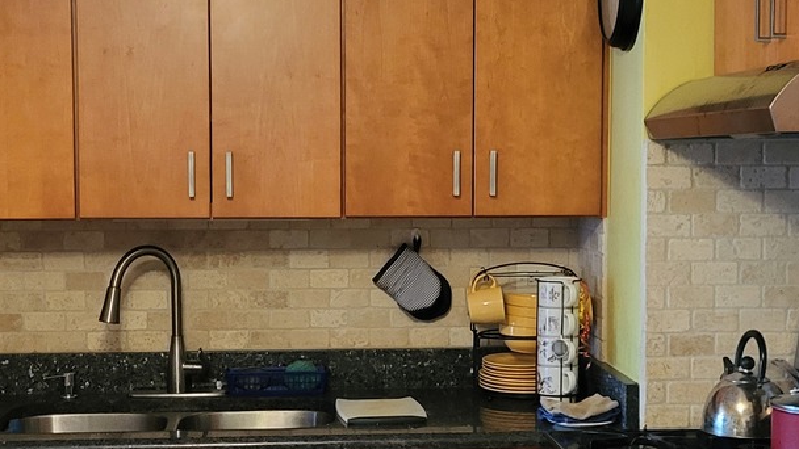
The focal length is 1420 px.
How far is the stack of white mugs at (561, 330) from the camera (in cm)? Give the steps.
Opposite edges: (559, 275), (557, 399)
Actual size ≈ 29.9 cm
Size in pixels = √((559 - 557)² + (399 - 275)²) = 124 px
Depth = focal length · actual size / size in pixels = 1420 · 29.9 / 124 = 342.4 cm
